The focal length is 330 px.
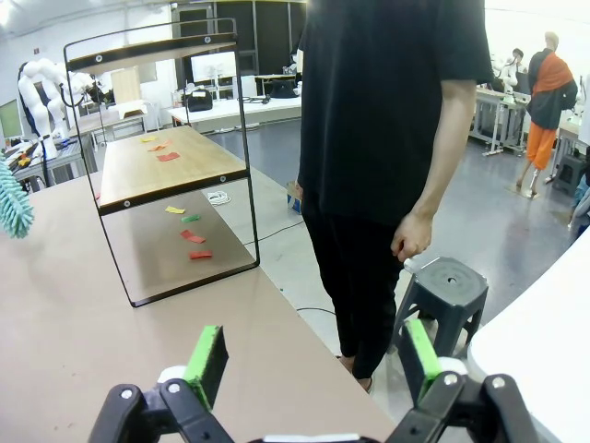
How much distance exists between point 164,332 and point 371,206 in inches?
16.94

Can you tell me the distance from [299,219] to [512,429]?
7.915ft

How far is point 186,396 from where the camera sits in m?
0.091

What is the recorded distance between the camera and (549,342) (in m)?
0.331

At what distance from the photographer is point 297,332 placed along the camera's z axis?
0.400 m

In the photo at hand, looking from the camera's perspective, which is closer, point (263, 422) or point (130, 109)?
point (263, 422)

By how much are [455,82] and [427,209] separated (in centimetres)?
22.7

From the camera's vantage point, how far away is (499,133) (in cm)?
366.1

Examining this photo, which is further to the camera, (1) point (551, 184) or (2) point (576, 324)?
(1) point (551, 184)

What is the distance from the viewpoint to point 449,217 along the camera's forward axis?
225.1cm

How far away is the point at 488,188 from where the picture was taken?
266.9 centimetres

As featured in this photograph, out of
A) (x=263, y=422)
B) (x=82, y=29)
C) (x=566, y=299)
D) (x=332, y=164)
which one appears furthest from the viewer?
(x=82, y=29)

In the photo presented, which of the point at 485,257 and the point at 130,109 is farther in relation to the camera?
the point at 130,109

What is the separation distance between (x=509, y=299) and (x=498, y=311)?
13.2cm

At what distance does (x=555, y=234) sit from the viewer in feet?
6.408

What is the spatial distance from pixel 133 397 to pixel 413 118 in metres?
0.560

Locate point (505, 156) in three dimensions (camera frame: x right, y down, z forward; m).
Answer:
(2.611, -0.930, 3.487)

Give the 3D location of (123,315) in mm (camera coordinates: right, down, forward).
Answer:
(-250, 121, 424)

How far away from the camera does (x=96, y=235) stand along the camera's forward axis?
628 mm

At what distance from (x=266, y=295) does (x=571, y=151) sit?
3967 millimetres

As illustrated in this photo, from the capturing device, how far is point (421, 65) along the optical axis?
47.1cm

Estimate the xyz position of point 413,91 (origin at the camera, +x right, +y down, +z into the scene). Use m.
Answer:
(0.197, -0.233, 0.498)

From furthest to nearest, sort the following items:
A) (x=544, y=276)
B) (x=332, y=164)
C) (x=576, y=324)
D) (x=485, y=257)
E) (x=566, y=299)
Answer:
1. (x=485, y=257)
2. (x=332, y=164)
3. (x=544, y=276)
4. (x=566, y=299)
5. (x=576, y=324)
